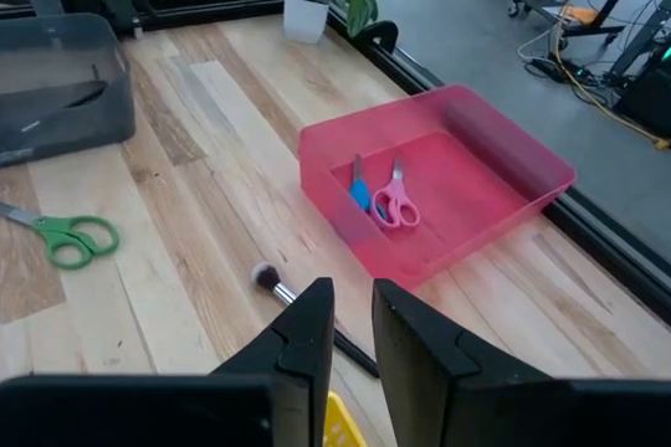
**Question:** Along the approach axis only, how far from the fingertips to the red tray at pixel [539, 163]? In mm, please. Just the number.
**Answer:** 367

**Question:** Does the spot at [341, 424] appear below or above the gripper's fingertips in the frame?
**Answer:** below

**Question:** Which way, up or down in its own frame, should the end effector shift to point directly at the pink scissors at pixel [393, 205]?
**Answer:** down

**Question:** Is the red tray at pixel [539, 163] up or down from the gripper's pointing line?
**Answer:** down

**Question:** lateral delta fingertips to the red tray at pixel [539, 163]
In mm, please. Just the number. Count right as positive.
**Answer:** 249

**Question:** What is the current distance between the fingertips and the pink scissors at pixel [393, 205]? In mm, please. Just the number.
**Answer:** 340

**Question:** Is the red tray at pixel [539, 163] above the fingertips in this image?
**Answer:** yes

